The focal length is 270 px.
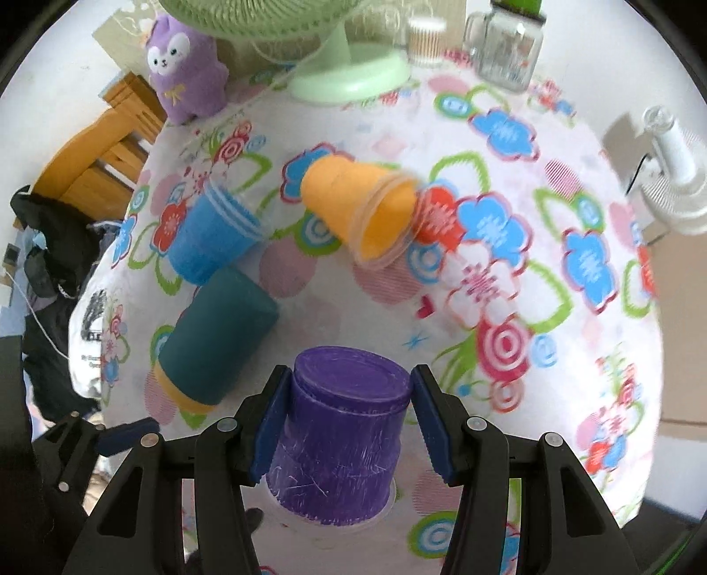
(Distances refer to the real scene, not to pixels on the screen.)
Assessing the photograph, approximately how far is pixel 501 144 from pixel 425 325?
0.22 metres

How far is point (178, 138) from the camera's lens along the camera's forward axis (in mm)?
318

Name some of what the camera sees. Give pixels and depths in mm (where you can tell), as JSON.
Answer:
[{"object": "purple plush toy", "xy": [186, 67]}, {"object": "purple cup", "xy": [340, 438], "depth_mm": 89}, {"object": "glass jar", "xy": [504, 44]}]

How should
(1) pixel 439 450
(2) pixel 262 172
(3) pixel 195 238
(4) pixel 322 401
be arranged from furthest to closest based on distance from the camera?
(2) pixel 262 172 > (3) pixel 195 238 > (4) pixel 322 401 > (1) pixel 439 450

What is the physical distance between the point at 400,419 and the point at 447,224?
0.575 ft

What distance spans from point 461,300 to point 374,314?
71 mm

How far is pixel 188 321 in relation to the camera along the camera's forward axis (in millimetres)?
178

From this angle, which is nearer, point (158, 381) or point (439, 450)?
point (439, 450)

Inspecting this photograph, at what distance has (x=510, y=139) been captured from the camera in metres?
0.23

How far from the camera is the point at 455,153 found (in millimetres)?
232

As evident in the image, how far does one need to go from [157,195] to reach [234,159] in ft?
0.45

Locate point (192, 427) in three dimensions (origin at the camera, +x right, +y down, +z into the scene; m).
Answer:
(-0.156, 0.122, 0.214)

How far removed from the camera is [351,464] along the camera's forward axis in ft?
0.29

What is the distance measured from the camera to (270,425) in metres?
0.08

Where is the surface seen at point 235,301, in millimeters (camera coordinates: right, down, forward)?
(-81, -1, 178)

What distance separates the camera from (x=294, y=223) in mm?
240

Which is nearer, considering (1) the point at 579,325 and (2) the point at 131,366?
(1) the point at 579,325

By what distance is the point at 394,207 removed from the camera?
0.663 ft
